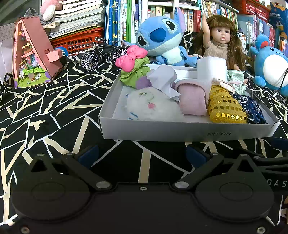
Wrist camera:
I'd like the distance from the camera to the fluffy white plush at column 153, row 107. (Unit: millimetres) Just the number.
163
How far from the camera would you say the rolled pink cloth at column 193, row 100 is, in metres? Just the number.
0.190
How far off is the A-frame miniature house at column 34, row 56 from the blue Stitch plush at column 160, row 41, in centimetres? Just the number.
40.0
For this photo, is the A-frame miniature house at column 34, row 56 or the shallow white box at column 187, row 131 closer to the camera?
shallow white box
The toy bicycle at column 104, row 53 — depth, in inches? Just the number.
16.5
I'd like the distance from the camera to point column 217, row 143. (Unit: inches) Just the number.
6.4
